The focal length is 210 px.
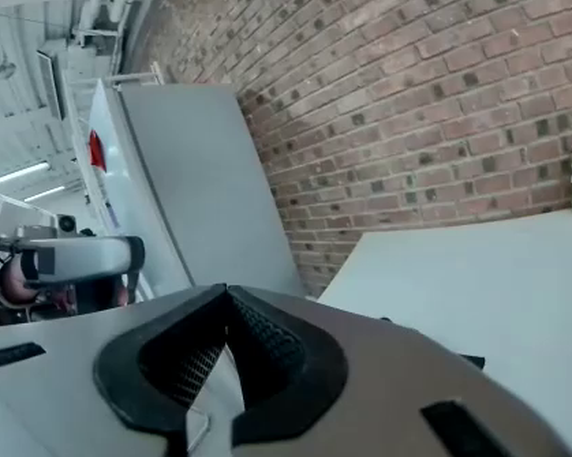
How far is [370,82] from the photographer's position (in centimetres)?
54.9

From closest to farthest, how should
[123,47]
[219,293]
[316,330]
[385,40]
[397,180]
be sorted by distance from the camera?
[316,330] < [219,293] < [385,40] < [397,180] < [123,47]

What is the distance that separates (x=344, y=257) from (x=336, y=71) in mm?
726

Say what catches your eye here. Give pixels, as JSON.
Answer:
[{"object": "table", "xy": [500, 283]}]

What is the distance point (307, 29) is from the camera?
52.7 centimetres

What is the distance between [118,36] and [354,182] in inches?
75.86

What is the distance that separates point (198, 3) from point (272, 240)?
1.28 meters

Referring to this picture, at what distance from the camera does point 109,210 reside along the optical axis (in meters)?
0.74

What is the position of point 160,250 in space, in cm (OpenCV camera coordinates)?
(-34.8, 7.6, 51.8)

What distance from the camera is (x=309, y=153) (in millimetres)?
787

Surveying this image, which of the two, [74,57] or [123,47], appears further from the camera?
[123,47]

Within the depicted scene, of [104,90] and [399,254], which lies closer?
[104,90]

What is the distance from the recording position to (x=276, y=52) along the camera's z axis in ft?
2.04

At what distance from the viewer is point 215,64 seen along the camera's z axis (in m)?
0.77

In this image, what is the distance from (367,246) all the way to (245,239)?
1.419 ft

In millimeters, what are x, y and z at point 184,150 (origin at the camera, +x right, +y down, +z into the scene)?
(-313, -242, 561)

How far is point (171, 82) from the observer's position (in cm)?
98.1

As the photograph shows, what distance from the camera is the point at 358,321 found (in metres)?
0.09
